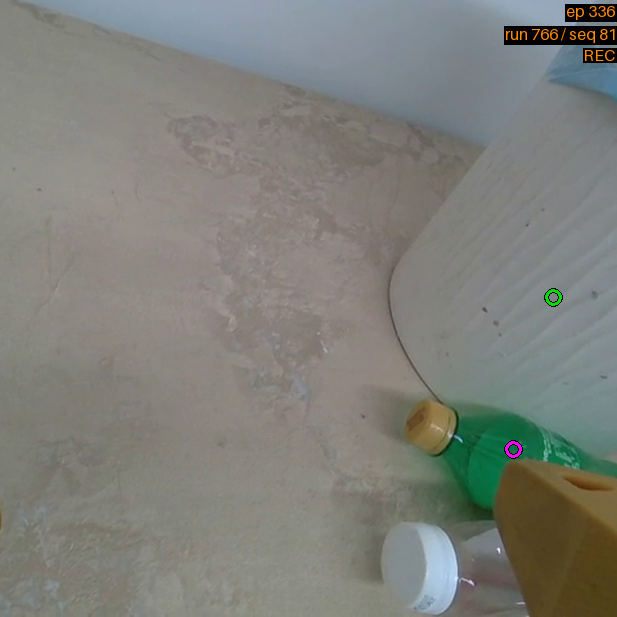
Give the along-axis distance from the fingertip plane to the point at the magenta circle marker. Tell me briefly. Approximately 15.6 cm.
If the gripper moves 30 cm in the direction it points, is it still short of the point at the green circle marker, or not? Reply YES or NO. NO
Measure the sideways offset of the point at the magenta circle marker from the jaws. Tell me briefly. My estimate is 15.9 cm to the right.
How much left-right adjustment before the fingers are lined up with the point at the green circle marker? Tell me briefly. Should be 17.4 cm to the right.
